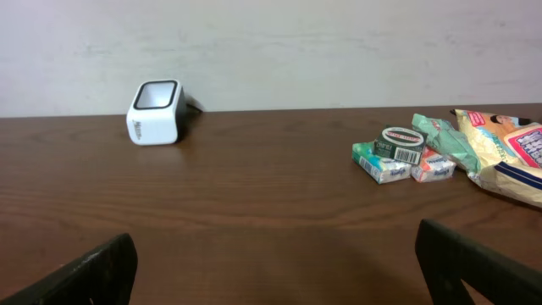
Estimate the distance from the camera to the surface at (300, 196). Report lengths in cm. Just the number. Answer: 36.7
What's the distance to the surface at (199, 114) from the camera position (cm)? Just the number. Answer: 62.4
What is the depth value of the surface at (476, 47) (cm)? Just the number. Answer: 53.6
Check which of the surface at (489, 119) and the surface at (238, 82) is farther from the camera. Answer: surface at (238, 82)
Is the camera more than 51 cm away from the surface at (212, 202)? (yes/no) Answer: no
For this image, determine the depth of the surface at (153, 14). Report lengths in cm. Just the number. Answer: 52.9
